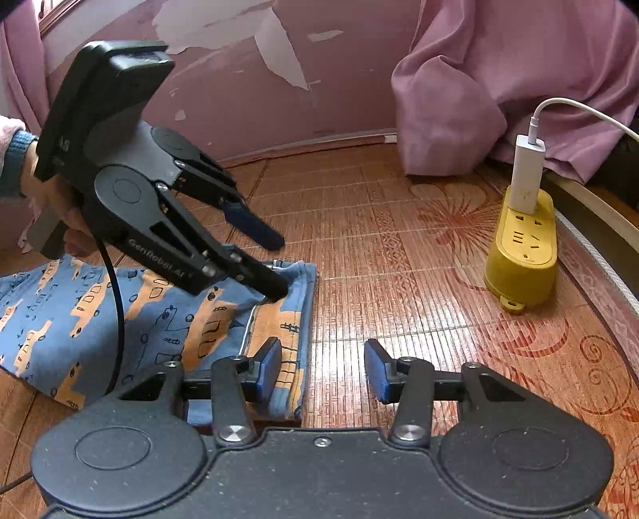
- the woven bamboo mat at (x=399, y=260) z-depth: 24.5 cm
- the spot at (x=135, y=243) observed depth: 11.7 cm
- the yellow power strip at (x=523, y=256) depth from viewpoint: 17.3 cm
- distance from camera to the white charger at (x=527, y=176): 19.2 cm
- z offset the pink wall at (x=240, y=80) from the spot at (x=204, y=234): 34.9 cm
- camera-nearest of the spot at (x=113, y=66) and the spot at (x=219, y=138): The spot at (x=113, y=66)
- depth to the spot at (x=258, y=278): 18.9 cm
